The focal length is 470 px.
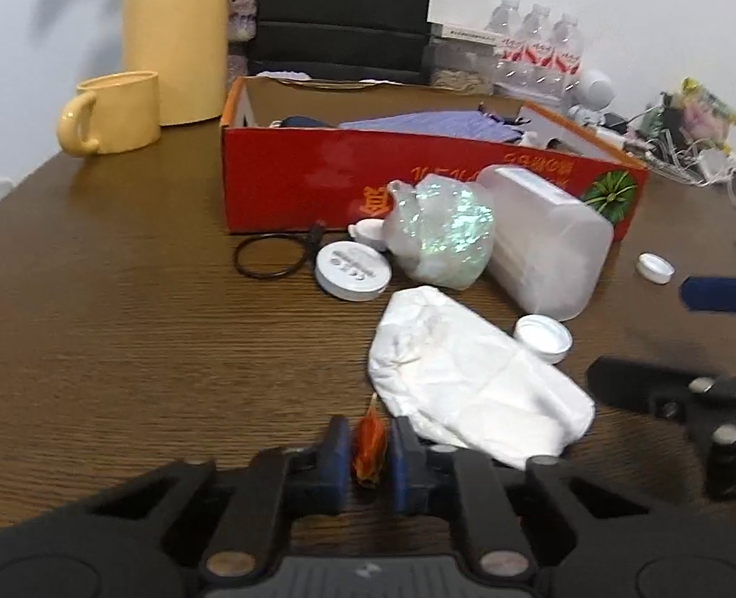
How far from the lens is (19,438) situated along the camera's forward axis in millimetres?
146

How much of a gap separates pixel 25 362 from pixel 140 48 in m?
0.436

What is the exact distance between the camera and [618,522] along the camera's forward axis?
0.063m

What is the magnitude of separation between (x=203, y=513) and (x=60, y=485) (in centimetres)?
10.2

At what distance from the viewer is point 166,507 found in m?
0.073

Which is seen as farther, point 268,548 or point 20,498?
point 20,498

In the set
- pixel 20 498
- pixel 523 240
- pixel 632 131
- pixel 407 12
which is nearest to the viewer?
pixel 20 498

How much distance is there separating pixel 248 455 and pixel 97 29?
0.849 meters

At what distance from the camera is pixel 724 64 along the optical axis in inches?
29.40

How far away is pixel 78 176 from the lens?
1.215 ft

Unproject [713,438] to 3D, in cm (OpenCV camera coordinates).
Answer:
(9.4, 3.7, 9.6)

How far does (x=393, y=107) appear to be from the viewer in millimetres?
478

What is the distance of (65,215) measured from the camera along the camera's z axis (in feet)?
0.998

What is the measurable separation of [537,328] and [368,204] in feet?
0.439

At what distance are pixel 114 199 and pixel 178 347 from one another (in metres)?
0.203

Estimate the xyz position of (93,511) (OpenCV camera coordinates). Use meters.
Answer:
(-0.052, 0.039, 0.070)

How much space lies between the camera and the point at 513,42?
2.287 feet

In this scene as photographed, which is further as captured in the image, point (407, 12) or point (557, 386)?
point (407, 12)

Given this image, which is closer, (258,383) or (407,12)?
(258,383)

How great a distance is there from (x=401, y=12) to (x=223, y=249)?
53.3 cm

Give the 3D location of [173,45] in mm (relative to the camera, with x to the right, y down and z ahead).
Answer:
(-228, -300, 453)

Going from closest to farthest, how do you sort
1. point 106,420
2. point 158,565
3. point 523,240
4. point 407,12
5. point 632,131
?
point 158,565, point 106,420, point 523,240, point 407,12, point 632,131

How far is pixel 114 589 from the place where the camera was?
0.048m
